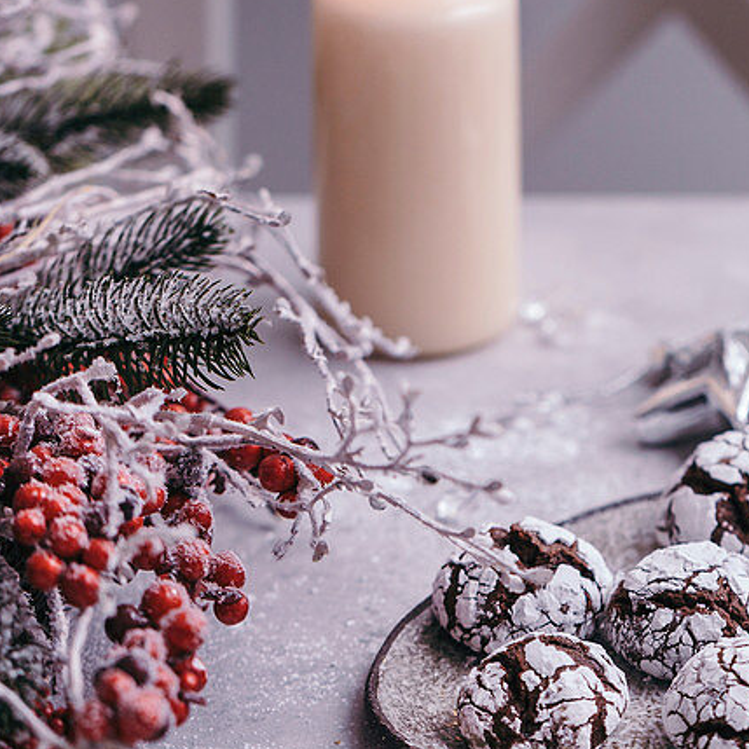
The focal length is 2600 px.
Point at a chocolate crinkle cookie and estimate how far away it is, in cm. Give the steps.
Location: (522, 592)
Edges: (433, 608), (606, 566)
Span in the image = sqrt((606 - 433)**2 + (608 - 566)**2) = 178 px
Physical span ~ 4.8 cm
Distance = focal length * physical span / span in the image = 2600 * 4.8 / 178 = 70.1 cm
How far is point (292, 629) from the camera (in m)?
0.743
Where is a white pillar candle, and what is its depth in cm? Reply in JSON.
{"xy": [419, 133], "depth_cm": 87.4}
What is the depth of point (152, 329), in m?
0.684
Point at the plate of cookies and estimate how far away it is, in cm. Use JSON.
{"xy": [707, 639], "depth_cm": 68.9}
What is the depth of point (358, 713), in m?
0.701
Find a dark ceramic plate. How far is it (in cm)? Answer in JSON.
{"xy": [638, 741], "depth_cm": 67.0}
